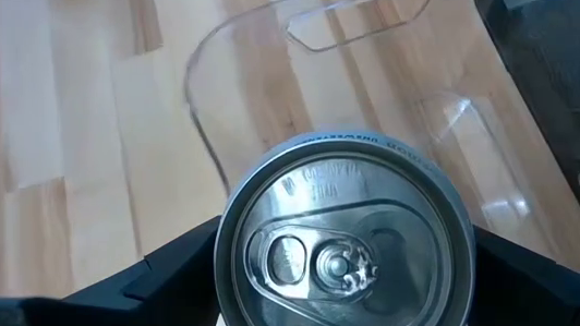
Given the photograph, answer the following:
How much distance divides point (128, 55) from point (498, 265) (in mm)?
292

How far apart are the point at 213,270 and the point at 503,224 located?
198mm

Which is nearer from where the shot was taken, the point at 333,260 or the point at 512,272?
the point at 512,272

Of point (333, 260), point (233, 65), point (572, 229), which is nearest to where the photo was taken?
point (333, 260)

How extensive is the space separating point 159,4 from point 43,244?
0.662ft

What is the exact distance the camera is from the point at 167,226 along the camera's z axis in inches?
9.36

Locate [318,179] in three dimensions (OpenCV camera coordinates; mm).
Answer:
(8, 4, 92)

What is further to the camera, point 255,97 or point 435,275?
point 255,97

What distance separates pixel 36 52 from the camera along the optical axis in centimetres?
29.6

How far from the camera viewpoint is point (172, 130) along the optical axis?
259 millimetres

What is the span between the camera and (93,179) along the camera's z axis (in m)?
0.26

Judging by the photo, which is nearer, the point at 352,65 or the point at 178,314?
the point at 178,314

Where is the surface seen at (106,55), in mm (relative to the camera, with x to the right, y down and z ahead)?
(-145, -85, 287)

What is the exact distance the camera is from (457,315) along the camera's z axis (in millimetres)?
85

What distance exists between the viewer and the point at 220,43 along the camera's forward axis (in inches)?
10.97

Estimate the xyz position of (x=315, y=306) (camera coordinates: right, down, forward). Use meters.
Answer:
(0.007, 0.038, 0.091)

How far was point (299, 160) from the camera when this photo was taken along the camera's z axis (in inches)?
3.61

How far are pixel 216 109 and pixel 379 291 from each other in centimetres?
20.0

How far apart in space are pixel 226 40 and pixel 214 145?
0.284ft

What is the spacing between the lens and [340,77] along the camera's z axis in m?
0.26

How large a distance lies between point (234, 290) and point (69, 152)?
9.08 inches

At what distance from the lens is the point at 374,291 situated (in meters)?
0.09

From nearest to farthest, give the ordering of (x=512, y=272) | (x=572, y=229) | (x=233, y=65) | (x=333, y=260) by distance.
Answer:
1. (x=512, y=272)
2. (x=333, y=260)
3. (x=572, y=229)
4. (x=233, y=65)
